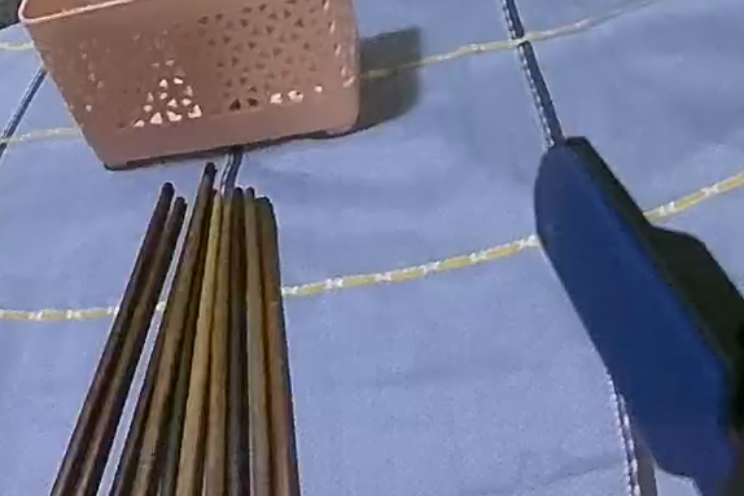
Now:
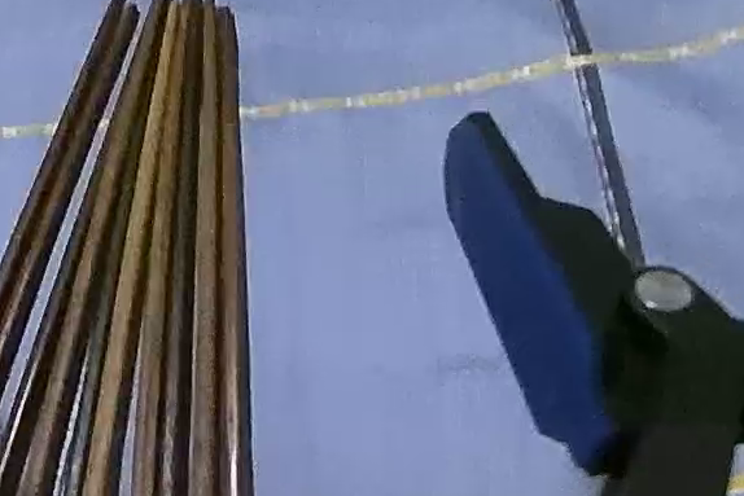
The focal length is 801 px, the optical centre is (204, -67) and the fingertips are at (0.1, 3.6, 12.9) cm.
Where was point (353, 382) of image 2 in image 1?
out of view
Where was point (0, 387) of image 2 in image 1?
out of view
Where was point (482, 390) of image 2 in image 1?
out of view
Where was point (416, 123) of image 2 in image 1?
[438, 293]
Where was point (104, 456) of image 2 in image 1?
out of view
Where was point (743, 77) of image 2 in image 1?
[723, 226]
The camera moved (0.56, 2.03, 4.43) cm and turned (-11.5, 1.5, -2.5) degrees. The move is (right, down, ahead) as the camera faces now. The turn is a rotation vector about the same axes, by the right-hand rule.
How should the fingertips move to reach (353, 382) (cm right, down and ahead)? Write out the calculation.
In image 1: out of view, so can't triangulate
Estimated depth ≈ 19.9 cm
Right of the camera ≈ 4.2 cm
Down from the camera ≈ 12.8 cm
From the fingertips = (right, down, depth) − fingertips = (4.2, 12.8, 19.9) − (0.1, 3.6, 12.9) = (4.1, 9.2, 7.0) cm
Between the fingers? no
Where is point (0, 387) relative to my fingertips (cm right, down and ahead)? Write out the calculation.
In image 1: out of view, so can't triangulate
Estimated depth ≈ 22.5 cm
Right of the camera ≈ -6.7 cm
Down from the camera ≈ 14.9 cm
From the fingertips = (right, down, depth) − fingertips = (-6.7, 14.9, 22.5) − (0.1, 3.6, 12.9) = (-6.8, 11.3, 9.6) cm
Between the fingers? no
